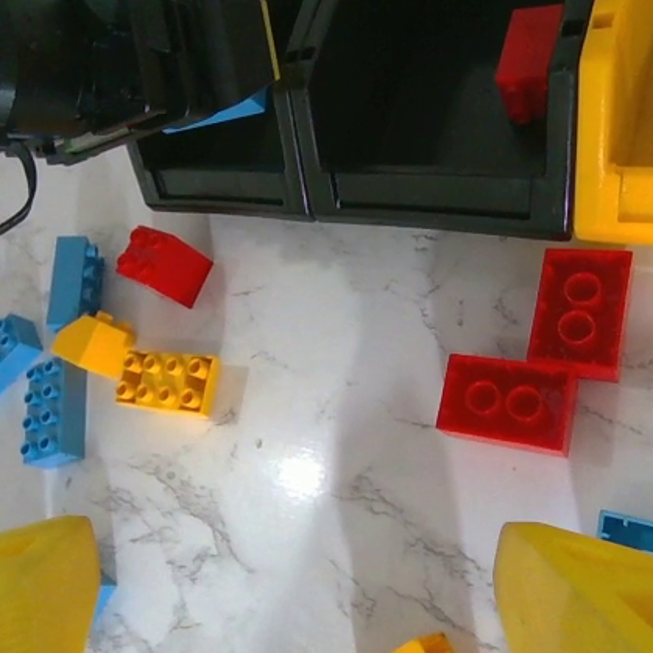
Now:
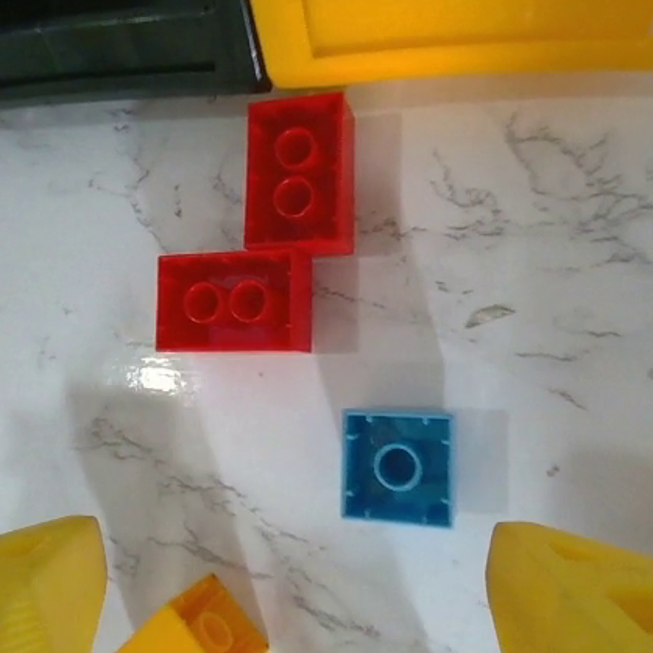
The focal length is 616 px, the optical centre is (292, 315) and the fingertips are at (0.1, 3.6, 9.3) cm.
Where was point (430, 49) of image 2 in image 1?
out of view
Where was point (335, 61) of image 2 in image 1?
[637, 226]
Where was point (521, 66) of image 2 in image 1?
out of view
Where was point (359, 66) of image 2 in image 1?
out of view
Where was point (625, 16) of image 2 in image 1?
out of view
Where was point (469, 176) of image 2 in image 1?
out of view
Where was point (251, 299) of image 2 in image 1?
[526, 402]
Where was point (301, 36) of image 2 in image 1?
[612, 204]
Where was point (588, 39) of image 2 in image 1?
out of view
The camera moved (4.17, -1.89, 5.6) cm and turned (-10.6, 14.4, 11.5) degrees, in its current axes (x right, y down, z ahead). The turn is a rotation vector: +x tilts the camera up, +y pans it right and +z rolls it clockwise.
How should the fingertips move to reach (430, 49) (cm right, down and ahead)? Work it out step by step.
Match in image 1: out of view, so can't triangulate
Estimated depth ≈ 17.1 cm
Right of the camera = (x − centre x) × depth ÷ focal length = (430 − 292) × 17.1 ÷ 616 = 3.8 cm
Down from the camera = (y − centre y) × depth ÷ focal length = (49 − 315) × 17.1 ÷ 616 = -7.4 cm
From the fingertips = (right, down, depth) − fingertips = (3.8, -7.4, 17.1) − (0.1, 3.6, 9.3) = (3.7, -11.0, 7.8) cm
Between the fingers? no
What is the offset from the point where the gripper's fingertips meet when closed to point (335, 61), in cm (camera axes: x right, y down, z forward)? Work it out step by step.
Match in image 1: (637, 226)
Lens distortion: small
Without the rotation = (637, 226) rotated by (10.6, -14.4, -11.5) degrees = (434, 70)
Parallax in x = 434 − 335 = 99 px
Pixels from centre = 434 − 292 = 142 px
Depth = (focal length × move right − pixels from centre × move ahead) ÷ parallax = (616 × 4.17 − 142 × 5.6) ÷ 99 = (2568.72 − 795.2) ÷ 99 = 1773.52 ÷ 99 = 17.9 cm
Right of the camera = (x − centre x) × depth ÷ focal length = (335 − 292) × 17.9 ÷ 616 = 1.2 cm
Down from the camera = (y − centre y) × depth ÷ focal length = (61 − 315) × 17.9 ÷ 616 = -7.4 cm
From the fingertips = (right, down, depth) − fingertips = (1.2, -7.4, 17.9) − (0.1, 3.6, 9.3) = (1.1, -11.0, 8.6) cm
Between the fingers? no
